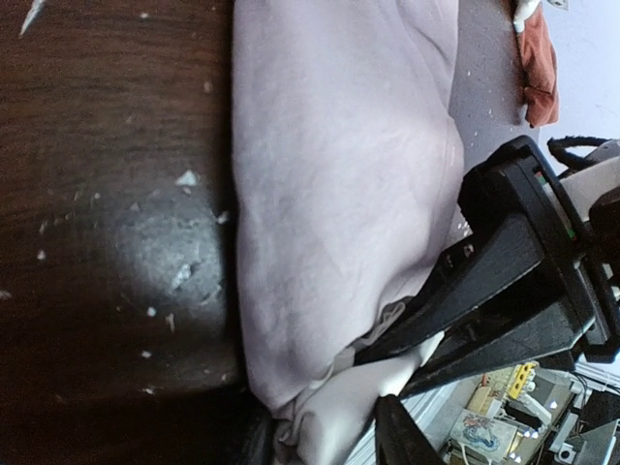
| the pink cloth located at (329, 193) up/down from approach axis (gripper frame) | Up by 65 millimetres |
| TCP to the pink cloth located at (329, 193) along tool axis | 11 millimetres |
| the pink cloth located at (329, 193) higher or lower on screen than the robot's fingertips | Higher |
